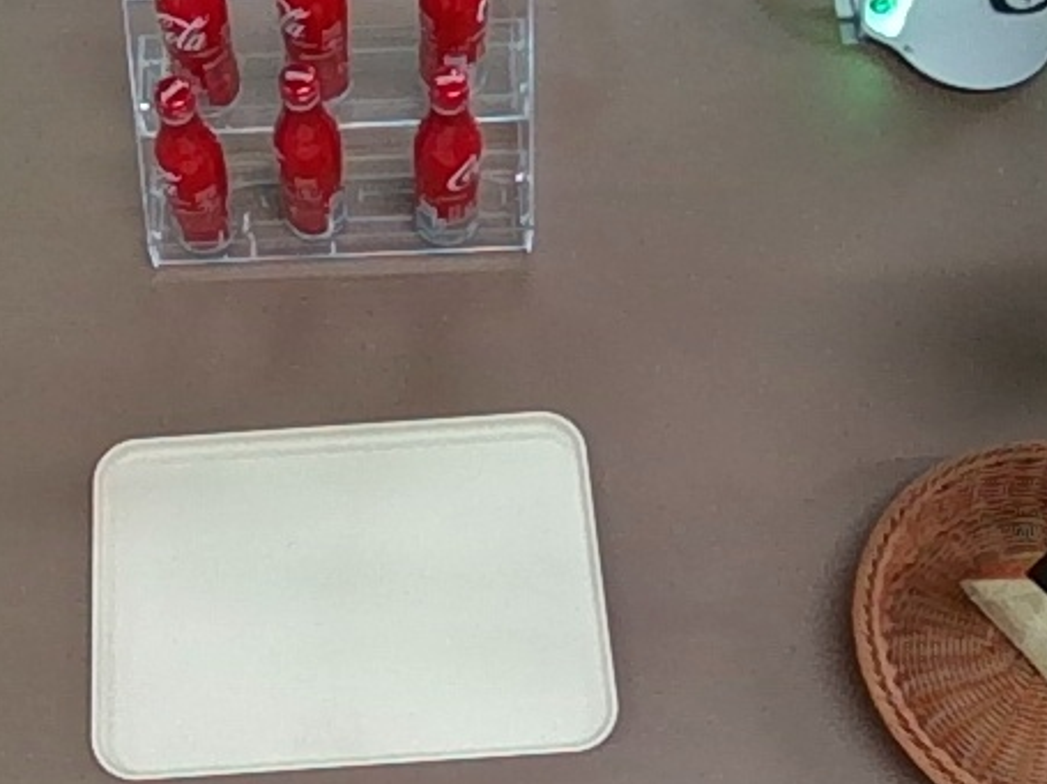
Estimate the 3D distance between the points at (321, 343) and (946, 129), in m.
0.56
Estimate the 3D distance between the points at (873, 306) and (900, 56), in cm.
24.8
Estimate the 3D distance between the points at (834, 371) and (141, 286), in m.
0.56
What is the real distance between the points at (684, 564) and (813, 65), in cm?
47.2
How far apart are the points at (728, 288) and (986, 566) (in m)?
0.29
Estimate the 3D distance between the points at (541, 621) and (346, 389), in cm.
24.2
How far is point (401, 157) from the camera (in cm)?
124.9
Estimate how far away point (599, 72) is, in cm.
128.4
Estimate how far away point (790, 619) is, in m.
1.10
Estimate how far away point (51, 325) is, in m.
1.22
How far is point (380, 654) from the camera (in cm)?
109.9
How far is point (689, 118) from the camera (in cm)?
126.8
